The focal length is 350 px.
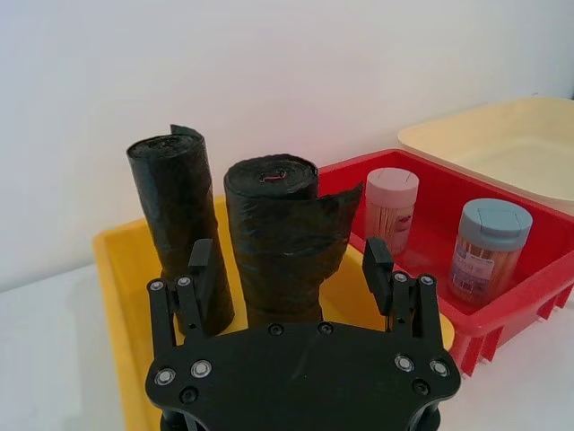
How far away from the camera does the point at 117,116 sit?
0.357 m

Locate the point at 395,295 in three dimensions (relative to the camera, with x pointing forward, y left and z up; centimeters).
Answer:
(14.7, -4.6, -3.3)

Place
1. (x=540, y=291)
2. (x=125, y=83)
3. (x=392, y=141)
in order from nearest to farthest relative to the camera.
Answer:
(x=540, y=291) < (x=125, y=83) < (x=392, y=141)

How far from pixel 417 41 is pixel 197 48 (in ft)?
1.011

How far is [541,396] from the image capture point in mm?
265

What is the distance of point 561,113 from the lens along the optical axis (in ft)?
2.053

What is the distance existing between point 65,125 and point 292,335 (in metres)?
0.337

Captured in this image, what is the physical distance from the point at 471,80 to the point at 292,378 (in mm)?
621

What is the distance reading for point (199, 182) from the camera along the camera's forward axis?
0.775 ft

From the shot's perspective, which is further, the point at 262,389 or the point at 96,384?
the point at 96,384

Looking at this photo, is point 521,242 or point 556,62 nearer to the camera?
point 521,242

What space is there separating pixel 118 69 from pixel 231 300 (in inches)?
9.74

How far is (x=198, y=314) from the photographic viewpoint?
137 millimetres

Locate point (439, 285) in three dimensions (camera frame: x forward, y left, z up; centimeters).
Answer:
(36.8, -16.1, -7.1)

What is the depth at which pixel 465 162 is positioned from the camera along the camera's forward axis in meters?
0.608

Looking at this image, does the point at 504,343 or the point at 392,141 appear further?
the point at 392,141

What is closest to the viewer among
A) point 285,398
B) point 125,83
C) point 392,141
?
point 285,398

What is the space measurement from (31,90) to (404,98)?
1.504 ft

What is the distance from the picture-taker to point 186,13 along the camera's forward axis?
0.344 m

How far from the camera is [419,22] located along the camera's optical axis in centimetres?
47.4

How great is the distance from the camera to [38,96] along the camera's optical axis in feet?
1.045

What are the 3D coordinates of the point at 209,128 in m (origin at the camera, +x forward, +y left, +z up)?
(0.402, 0.088, 0.101)

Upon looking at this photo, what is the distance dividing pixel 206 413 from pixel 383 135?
50.2cm
